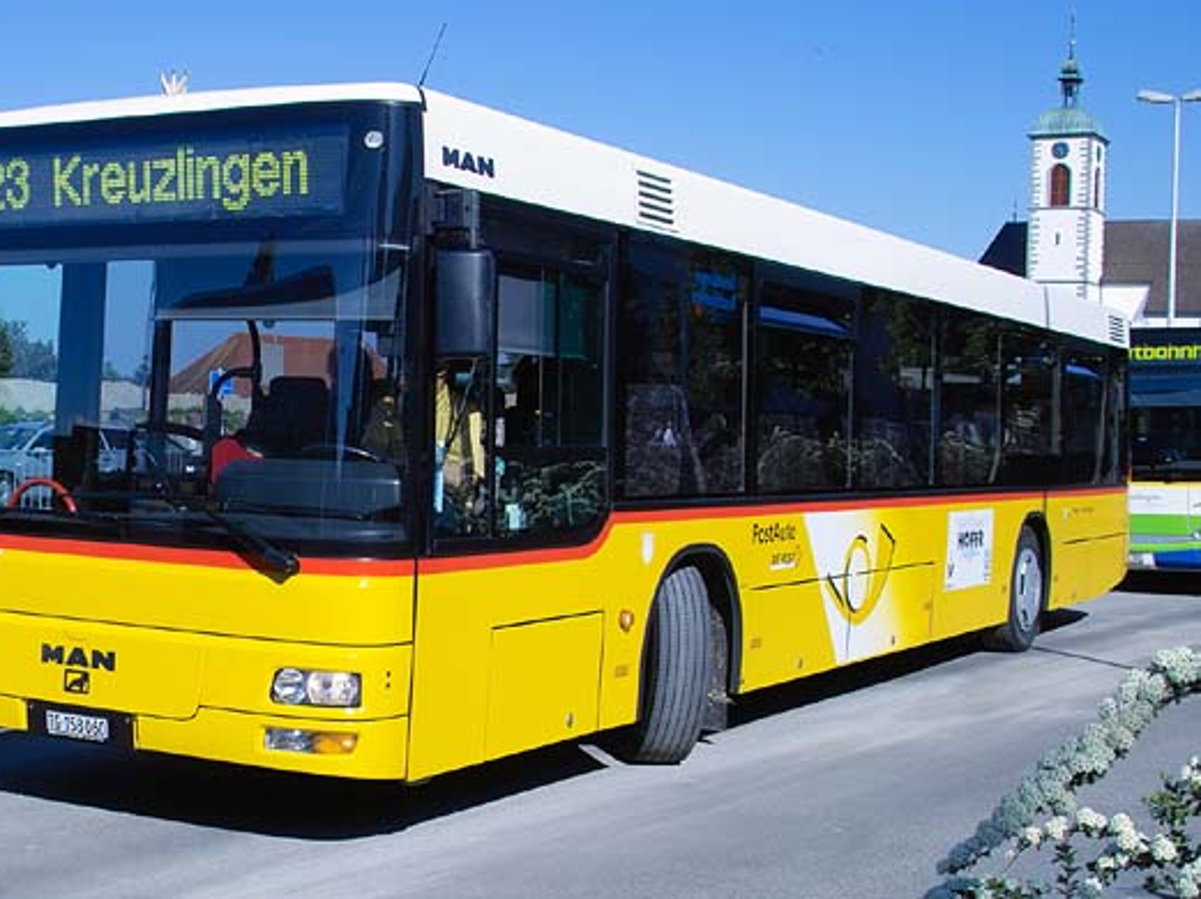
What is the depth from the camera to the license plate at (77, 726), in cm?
666.2
